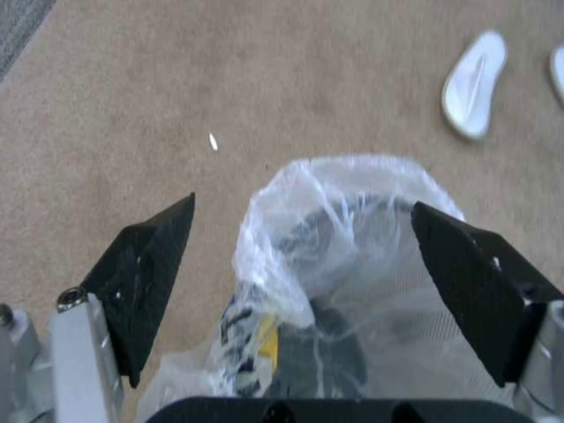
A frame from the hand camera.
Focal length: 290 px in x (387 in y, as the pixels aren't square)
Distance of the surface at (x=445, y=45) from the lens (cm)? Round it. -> 68 cm.
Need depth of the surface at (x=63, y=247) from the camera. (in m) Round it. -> It's roughly 0.43 m from the lens.
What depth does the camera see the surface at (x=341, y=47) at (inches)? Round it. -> About 25 in from the camera.
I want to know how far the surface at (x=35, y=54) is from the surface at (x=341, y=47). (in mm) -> About 602 mm, straight-line.
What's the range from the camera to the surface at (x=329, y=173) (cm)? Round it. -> Looks like 23 cm.
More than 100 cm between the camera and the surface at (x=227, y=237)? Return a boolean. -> false
